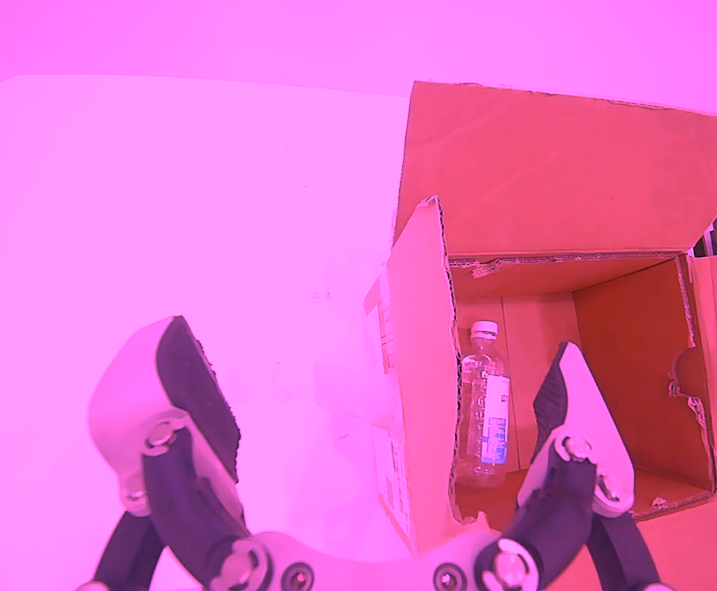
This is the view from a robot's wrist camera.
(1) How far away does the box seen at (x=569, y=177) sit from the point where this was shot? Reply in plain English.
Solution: Close to 0.265 m.
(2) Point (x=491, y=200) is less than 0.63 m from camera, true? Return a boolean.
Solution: true
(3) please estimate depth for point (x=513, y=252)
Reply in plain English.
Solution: 0.303 m from the camera.
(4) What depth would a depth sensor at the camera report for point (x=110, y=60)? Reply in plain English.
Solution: Approximately 1.097 m.
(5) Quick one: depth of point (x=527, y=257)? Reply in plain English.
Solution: 0.312 m, roughly.
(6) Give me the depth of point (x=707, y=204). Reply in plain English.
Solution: About 0.298 m from the camera.
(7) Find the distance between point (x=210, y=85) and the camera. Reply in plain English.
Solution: Point (x=210, y=85) sits about 0.470 m away.
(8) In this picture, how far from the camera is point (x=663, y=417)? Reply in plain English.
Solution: About 0.337 m from the camera.
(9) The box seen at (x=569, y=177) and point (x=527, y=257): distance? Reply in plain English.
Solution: They're about 0.073 m apart.
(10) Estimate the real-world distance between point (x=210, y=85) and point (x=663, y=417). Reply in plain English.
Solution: roughly 0.653 m
